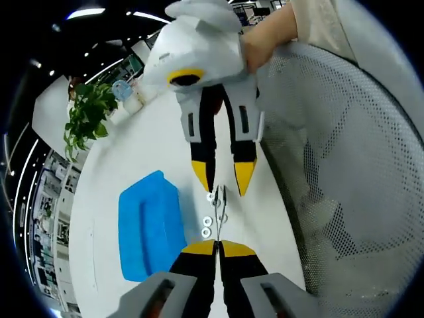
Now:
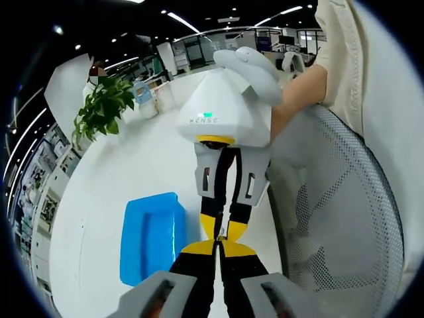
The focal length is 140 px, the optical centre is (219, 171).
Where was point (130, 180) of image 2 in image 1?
[125, 175]
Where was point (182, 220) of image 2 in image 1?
[174, 199]
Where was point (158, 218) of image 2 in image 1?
[152, 204]
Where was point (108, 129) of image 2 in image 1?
[97, 133]
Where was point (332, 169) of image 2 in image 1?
[330, 108]
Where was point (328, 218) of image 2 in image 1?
[340, 167]
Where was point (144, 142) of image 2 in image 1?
[133, 136]
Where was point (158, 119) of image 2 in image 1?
[143, 111]
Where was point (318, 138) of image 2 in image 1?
[305, 78]
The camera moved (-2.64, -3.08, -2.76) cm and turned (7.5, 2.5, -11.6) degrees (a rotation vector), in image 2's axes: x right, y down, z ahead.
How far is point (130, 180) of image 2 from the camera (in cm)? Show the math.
Same point in image 1: (125, 175)
Lens distortion: too large to triangulate
Estimated depth: about 36.0 cm
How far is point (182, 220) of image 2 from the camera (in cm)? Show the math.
Same point in image 1: (174, 199)
Lens distortion: small
Without the rotation = (174, 199) rotated by (-7.5, -2.5, 11.6) degrees = (159, 208)
Parallax in x = 159 - 182 = -23 px
Pixels from centre = 159 - 219 = -60 px
Depth = (focal length * move right - pixels from centre * move ahead) / parallax = (140 * (-2.64) - (-60) * (-2.76)) / (-23) = (-369.6 - 165.6) / (-23) = -535.2 / (-23) = 23.3 cm
